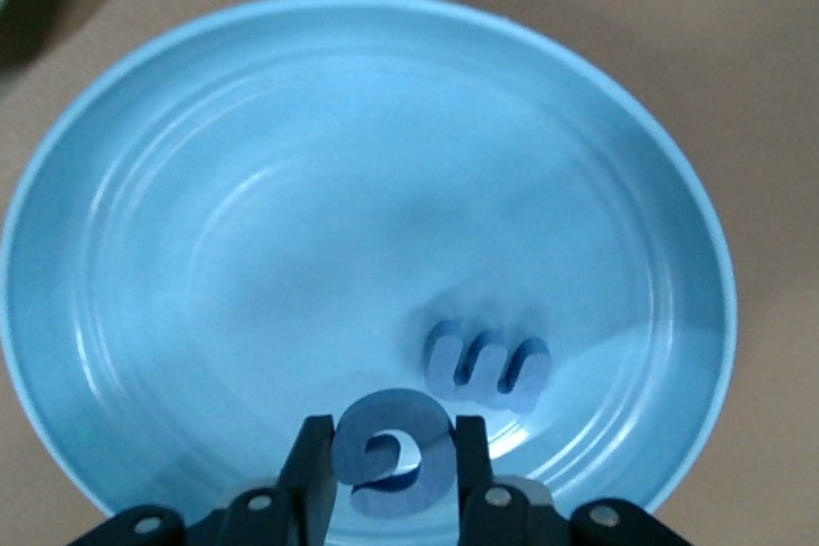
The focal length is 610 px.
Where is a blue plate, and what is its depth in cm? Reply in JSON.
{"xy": [310, 177], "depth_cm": 16.7}
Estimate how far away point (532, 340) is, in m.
0.183
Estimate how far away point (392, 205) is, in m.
0.169
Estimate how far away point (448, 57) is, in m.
0.148
